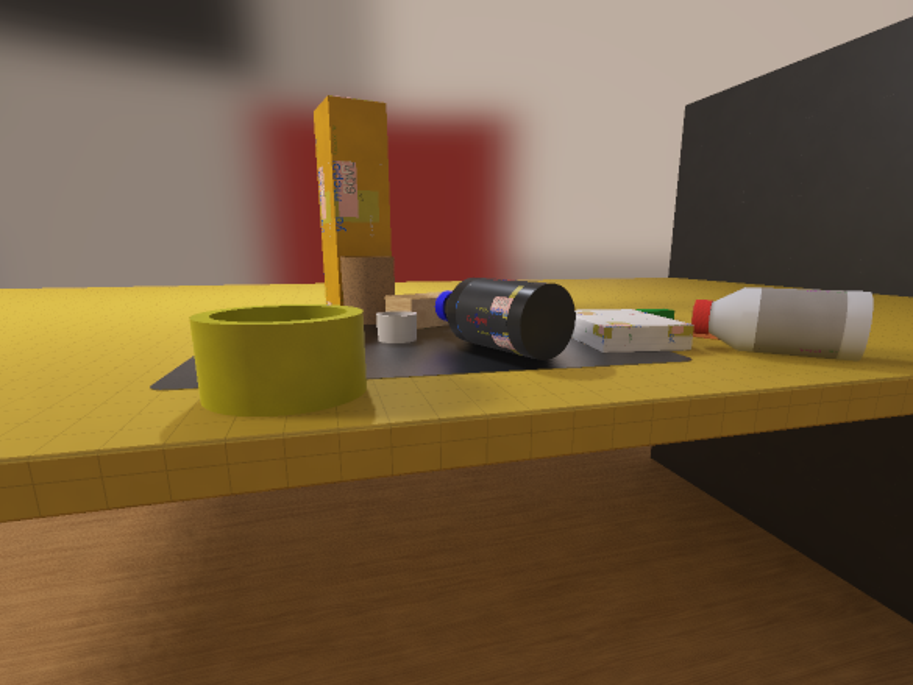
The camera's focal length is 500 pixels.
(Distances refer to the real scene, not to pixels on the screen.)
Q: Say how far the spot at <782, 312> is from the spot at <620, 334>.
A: around 12 centimeters
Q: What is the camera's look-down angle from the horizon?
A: around 10°
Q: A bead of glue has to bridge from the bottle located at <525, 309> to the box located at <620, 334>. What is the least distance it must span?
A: around 3 centimeters
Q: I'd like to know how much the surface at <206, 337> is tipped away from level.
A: around 90°
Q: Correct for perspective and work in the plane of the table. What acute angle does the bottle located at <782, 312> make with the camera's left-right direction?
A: around 31°
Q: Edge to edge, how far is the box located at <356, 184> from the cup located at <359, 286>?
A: around 1 centimeter
